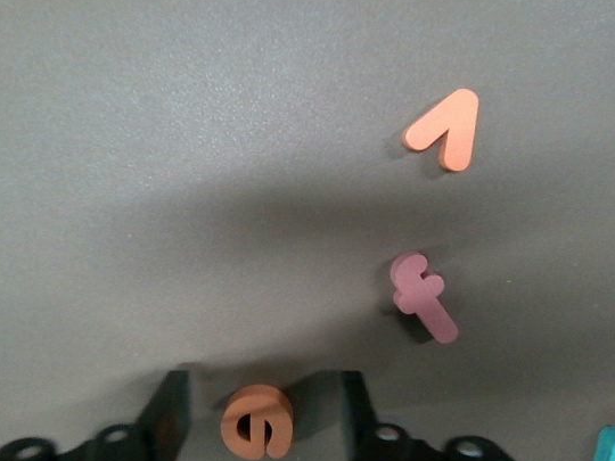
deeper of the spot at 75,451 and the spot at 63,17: The spot at 63,17.
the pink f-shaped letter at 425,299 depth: 14.9 centimeters.
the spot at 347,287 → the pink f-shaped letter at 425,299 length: 2.6 centimeters.
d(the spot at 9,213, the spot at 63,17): 6.8 centimeters.
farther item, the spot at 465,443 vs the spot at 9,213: The spot at 9,213.
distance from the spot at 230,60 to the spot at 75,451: 12.2 centimeters.
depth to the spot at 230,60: 14.2 centimeters.
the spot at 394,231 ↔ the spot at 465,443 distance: 6.8 centimeters.
